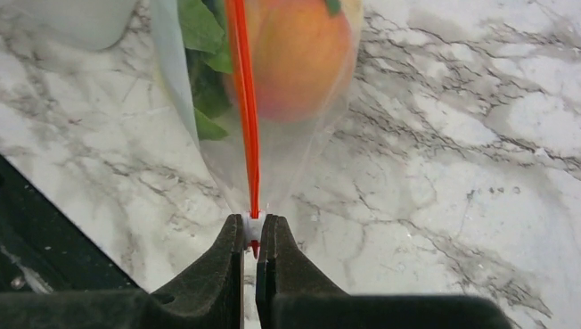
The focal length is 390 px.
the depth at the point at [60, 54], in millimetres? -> 394 millimetres
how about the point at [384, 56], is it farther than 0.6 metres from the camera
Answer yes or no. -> no
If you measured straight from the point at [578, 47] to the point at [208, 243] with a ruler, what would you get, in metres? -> 0.359 metres
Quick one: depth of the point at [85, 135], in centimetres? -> 37.8 centimetres
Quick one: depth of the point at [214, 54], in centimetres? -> 15.3 centimetres
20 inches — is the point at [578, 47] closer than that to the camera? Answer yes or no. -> yes
